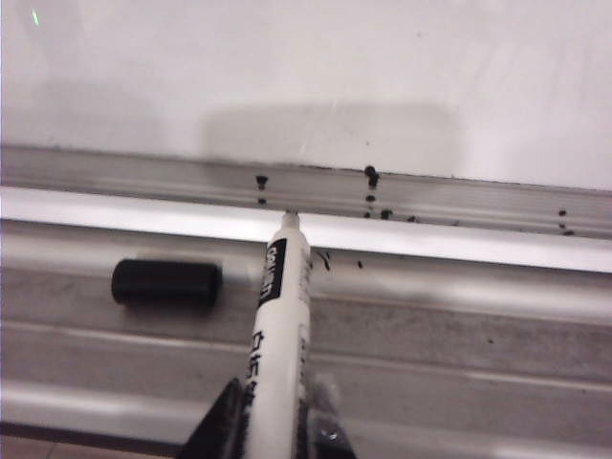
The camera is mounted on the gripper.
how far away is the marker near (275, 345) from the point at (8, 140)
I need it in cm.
Looks like 12.2 centimetres.

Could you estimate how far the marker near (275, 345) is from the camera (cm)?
The camera is 10.4 centimetres from the marker near (275, 345).

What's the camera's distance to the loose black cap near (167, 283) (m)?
0.143 metres, roughly.

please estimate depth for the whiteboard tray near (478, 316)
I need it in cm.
Around 14.4 centimetres.

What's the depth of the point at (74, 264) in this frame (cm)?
That's 15.6 centimetres.

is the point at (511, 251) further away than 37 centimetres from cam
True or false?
False.

